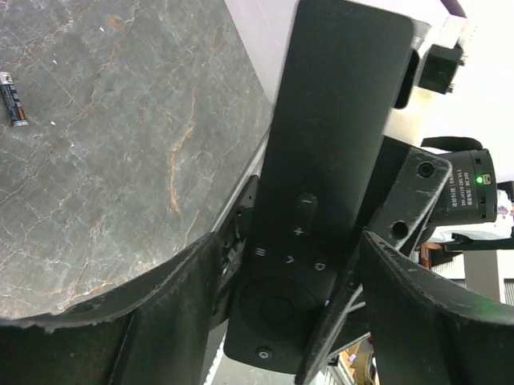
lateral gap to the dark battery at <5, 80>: 22.1 cm to the left.
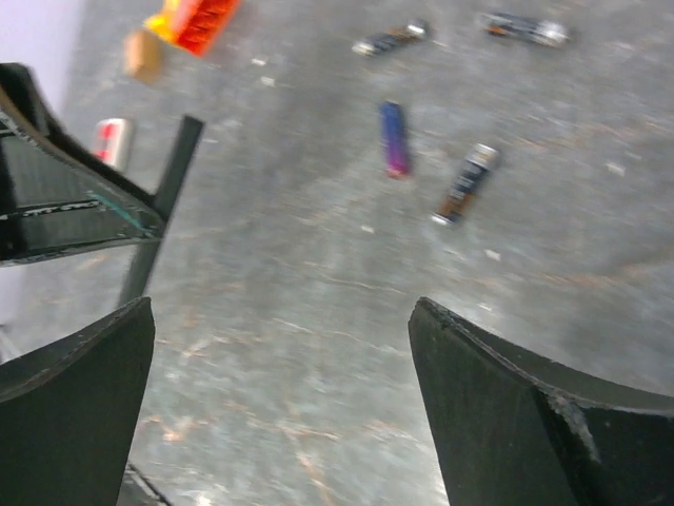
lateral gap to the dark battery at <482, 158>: 9.3 cm to the right.
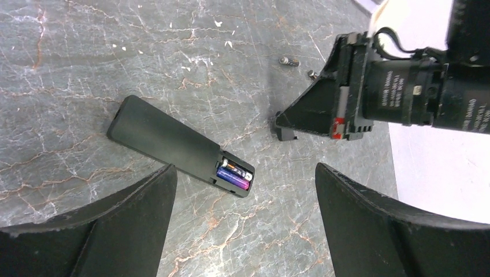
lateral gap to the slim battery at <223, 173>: 2.2 cm to the left.
